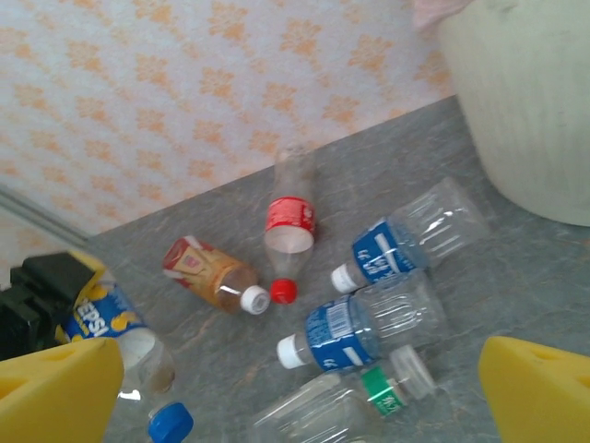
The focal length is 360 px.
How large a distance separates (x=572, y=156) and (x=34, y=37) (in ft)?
2.101

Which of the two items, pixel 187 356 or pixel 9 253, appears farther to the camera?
pixel 9 253

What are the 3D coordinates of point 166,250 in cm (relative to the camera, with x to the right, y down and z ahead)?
(-23.8, 5.8, 64.7)

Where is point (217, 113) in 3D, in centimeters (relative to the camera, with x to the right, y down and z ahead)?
(-12.9, -16.6, 56.8)

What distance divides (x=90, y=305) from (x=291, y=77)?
38.0 centimetres

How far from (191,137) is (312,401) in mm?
460

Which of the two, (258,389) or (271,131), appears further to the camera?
(271,131)

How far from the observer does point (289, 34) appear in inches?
18.27

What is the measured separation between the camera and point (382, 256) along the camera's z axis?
34.4 centimetres

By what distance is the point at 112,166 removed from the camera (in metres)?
0.683

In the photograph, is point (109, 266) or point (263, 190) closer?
point (263, 190)

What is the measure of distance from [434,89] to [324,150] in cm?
18.0

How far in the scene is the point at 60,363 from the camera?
7.5 centimetres

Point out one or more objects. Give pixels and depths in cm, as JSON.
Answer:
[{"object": "blue Pepsi label", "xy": [100, 318], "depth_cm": 31.6}]

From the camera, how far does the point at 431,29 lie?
26.3 cm

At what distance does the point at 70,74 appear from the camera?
1.745 feet

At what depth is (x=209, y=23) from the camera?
18.10 inches

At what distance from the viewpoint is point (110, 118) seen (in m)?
0.592
